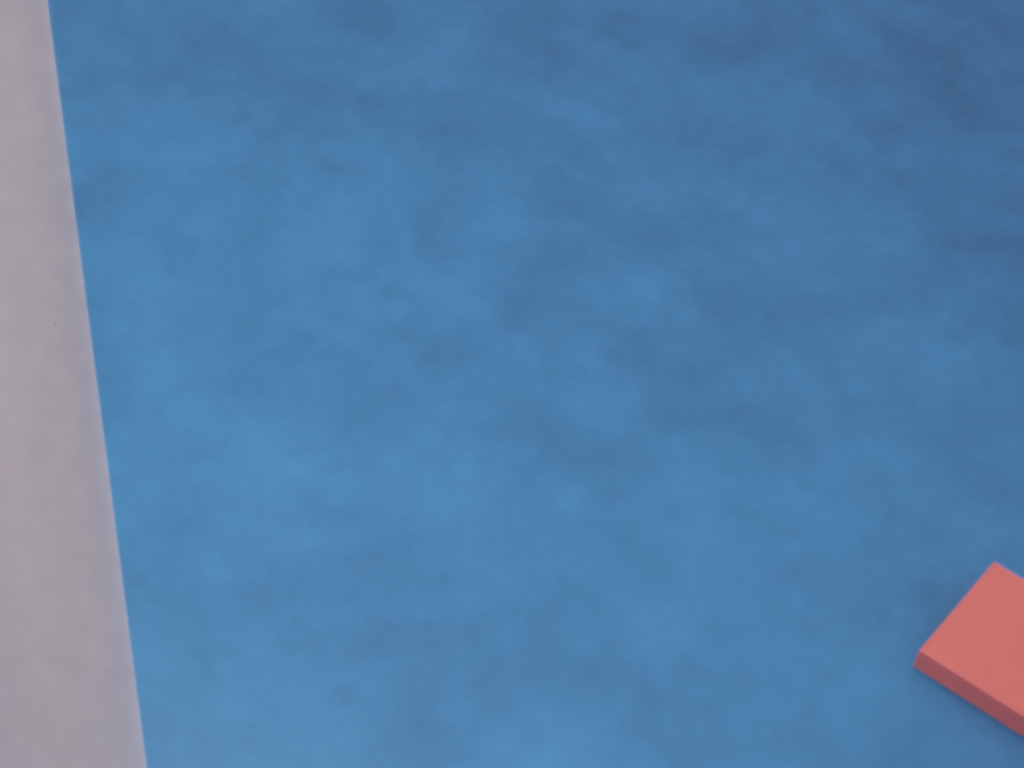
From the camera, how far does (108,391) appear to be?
38.56 inches

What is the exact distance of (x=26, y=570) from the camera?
447 millimetres

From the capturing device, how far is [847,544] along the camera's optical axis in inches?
37.98

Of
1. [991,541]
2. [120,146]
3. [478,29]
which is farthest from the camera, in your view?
[478,29]

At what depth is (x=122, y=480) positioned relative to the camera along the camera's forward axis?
0.940m

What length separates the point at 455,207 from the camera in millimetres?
1108

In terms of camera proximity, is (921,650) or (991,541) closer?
(921,650)

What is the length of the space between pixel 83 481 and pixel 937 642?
0.546 metres

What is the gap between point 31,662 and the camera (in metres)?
0.468

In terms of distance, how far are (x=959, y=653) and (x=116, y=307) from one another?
0.442 metres

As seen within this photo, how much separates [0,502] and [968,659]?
0.574m

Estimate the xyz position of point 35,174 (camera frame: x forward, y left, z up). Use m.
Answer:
(0.389, 0.091, 0.040)

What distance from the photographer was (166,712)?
2.794ft

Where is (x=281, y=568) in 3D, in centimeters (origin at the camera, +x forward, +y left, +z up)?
(91.4, 10.3, -8.3)

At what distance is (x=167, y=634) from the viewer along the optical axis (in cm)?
88.1

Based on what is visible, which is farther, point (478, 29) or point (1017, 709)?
point (478, 29)

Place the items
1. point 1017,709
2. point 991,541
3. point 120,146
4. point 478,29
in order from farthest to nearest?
point 478,29, point 120,146, point 991,541, point 1017,709

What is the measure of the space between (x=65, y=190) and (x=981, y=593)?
0.621 metres

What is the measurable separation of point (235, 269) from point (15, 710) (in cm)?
59.2

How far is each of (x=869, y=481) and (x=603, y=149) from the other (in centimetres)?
27.3

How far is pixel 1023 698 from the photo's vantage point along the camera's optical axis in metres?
0.891

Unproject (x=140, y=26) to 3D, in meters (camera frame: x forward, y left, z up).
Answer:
(1.192, 0.217, 0.209)
